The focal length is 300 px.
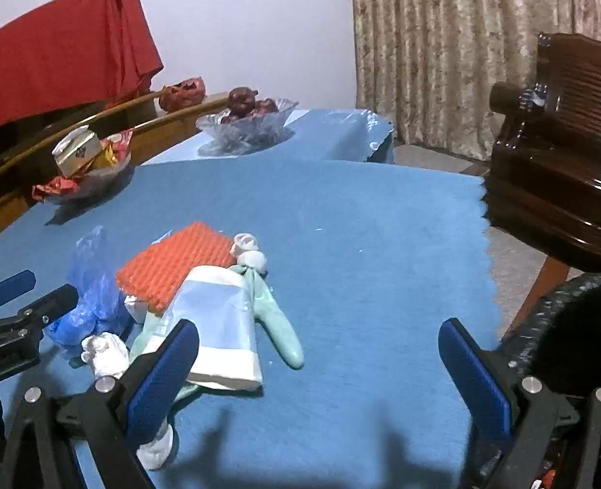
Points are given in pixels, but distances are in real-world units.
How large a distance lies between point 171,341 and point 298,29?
230.8 cm

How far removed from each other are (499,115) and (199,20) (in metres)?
1.99

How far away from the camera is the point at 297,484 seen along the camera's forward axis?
0.14 m

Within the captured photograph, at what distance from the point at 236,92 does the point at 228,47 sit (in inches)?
50.28

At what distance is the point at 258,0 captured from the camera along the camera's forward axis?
1.48 meters

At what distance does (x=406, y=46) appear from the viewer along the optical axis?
1.76 meters

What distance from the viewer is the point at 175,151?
2.724 feet

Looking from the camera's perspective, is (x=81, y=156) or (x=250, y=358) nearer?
(x=250, y=358)

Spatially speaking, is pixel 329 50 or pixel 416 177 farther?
pixel 329 50

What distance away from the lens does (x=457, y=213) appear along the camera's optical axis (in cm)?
34.6

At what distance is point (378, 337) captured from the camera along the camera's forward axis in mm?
224

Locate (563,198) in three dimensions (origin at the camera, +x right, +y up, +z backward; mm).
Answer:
(976, 170, -781)

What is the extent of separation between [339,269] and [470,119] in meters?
2.00

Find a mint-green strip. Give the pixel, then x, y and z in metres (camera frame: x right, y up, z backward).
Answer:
(277,317), at (-0.019, -0.059, -0.239)

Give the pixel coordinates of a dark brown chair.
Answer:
[576,156]

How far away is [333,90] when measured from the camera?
7.213 ft

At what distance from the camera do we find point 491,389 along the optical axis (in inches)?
2.46

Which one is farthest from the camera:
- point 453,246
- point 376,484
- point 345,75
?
point 345,75

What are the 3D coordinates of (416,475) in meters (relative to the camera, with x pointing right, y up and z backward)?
(0.067, -0.139, -0.128)
